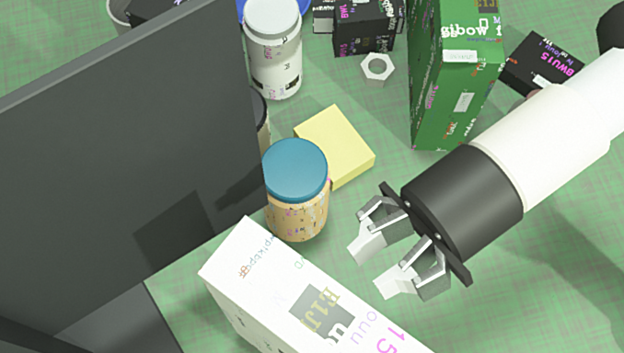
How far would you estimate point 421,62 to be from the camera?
71.9cm

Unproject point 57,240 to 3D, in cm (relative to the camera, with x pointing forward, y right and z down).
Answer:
(42.8, -17.7, 4.4)

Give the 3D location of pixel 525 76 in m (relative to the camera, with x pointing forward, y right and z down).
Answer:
(0.792, 0.267, -0.125)

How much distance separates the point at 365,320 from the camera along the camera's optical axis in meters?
0.42

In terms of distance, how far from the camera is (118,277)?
1.792 feet

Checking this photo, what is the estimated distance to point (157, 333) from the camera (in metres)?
0.68

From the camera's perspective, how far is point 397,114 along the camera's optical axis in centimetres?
80.0

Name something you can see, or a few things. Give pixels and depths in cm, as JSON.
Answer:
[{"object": "box", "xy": [537, 65], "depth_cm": 79.8}, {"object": "monitor", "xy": [77, 214], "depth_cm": 41.6}, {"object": "nut", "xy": [376, 62], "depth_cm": 81.9}]

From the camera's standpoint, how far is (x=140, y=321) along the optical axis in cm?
68.7

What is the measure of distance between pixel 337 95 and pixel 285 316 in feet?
1.44

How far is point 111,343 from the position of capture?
26.66 inches

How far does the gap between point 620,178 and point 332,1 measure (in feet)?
1.39

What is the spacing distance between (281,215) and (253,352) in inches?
6.34

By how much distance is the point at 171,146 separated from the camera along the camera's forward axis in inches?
16.37

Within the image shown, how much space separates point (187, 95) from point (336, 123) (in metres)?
0.40
